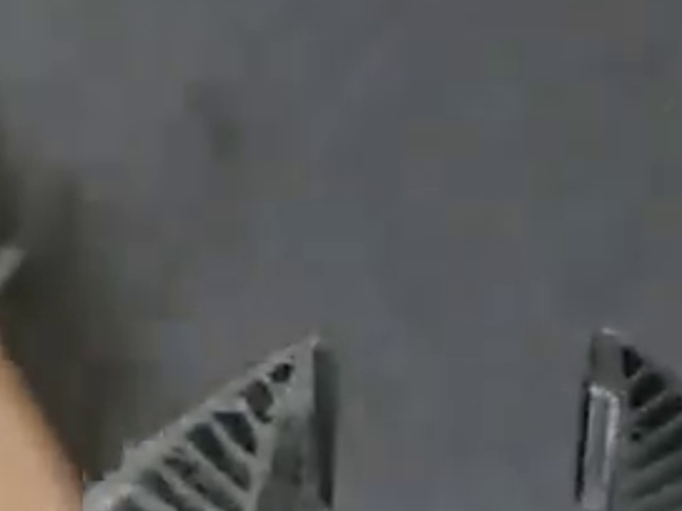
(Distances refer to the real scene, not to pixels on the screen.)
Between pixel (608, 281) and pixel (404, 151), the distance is 57mm.
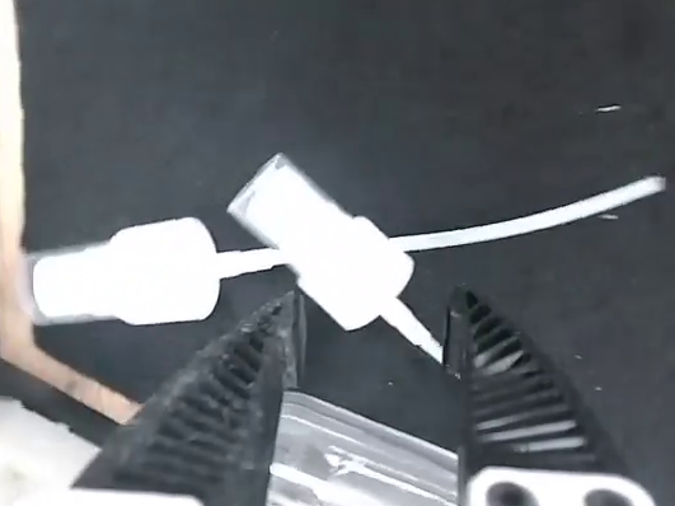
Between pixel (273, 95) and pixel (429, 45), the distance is 43mm.
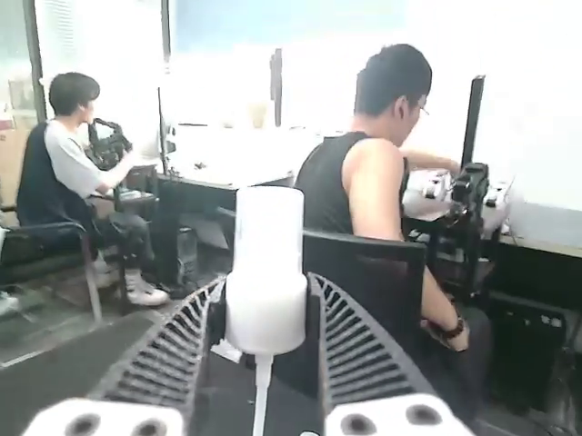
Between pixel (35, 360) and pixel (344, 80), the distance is 2074mm.
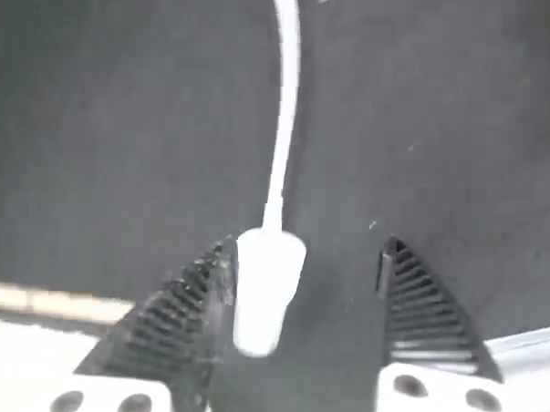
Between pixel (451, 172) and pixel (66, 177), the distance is 146mm.
